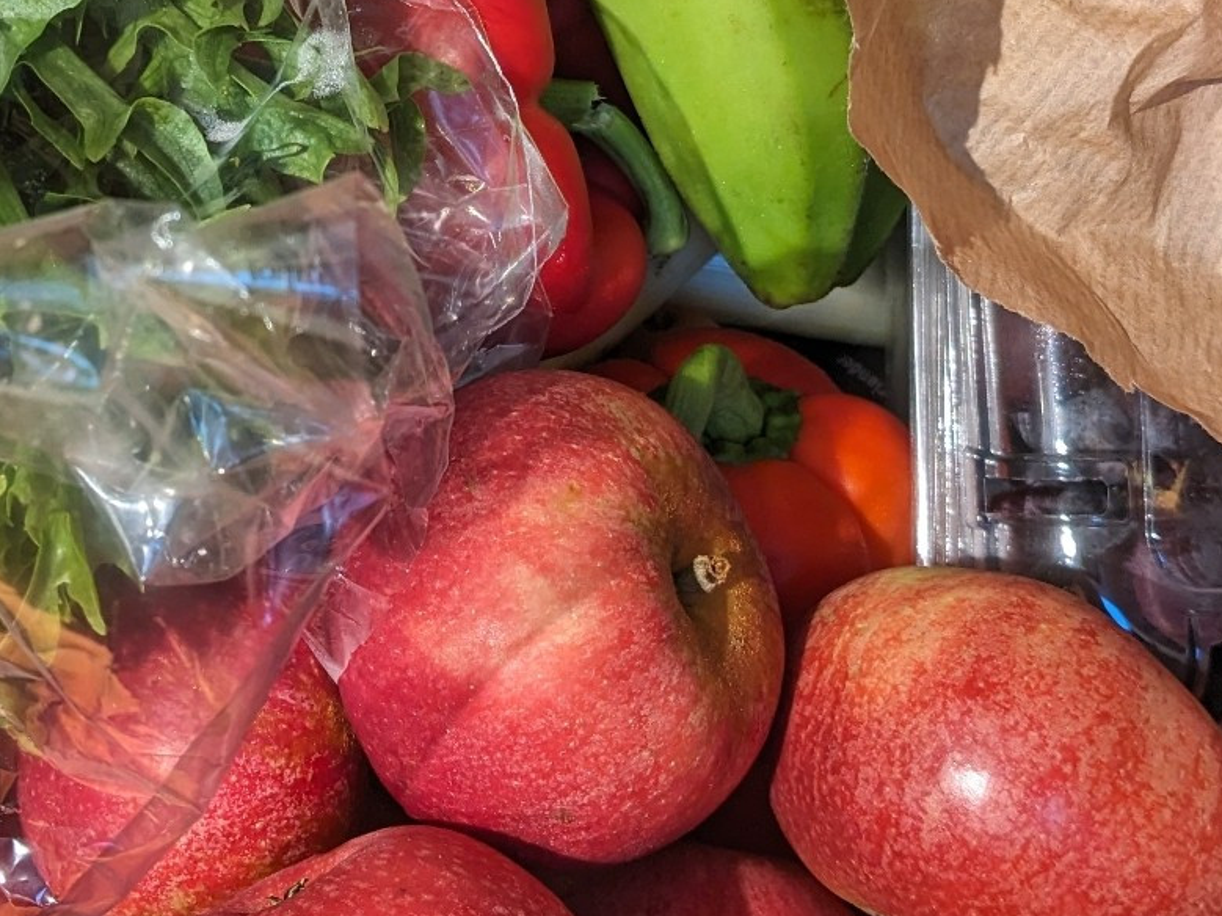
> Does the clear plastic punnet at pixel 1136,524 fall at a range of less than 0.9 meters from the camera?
yes
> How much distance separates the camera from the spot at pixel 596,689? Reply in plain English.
Along the camera's viewing axis, the spot at pixel 596,689 is 0.341 meters out.
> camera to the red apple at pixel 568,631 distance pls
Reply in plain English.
In this image, the depth of the red apple at pixel 568,631 is roughly 0.341 meters.
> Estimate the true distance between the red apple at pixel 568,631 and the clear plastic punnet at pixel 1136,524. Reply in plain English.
The distance of the red apple at pixel 568,631 from the clear plastic punnet at pixel 1136,524 is about 0.122 meters.
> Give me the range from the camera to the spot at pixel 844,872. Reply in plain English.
The depth of the spot at pixel 844,872 is 0.375 meters.
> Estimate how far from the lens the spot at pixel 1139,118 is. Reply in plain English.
The z-distance from the camera to the spot at pixel 1139,118 is 0.345 meters.
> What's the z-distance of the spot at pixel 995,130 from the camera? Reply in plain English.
From the look of it, the spot at pixel 995,130 is 0.346 meters from the camera.
